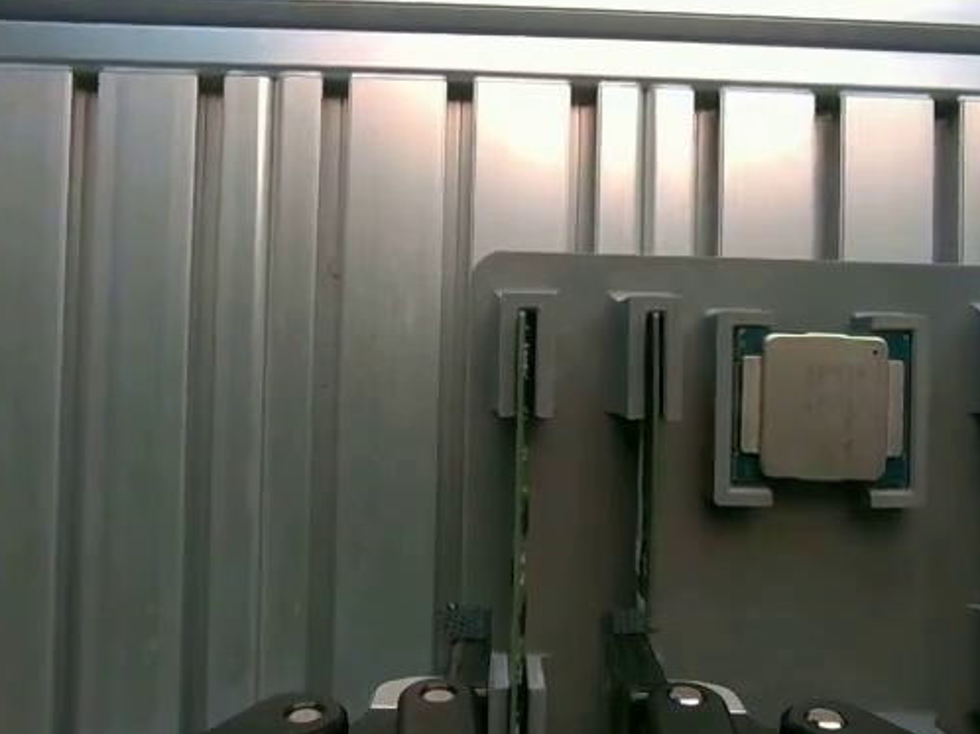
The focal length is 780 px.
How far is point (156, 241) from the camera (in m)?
0.244
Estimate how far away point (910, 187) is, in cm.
25.1
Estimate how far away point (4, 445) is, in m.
0.240
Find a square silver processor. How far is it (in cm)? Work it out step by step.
Pixel: (827, 382)
Endpoints: (825, 335), (825, 481)
Apparent span = 481 - 335 = 146 px
Real span ≈ 4.3 cm
Distance = focal length × real span / apparent span = 780 × 4.3 / 146 = 23.0 cm
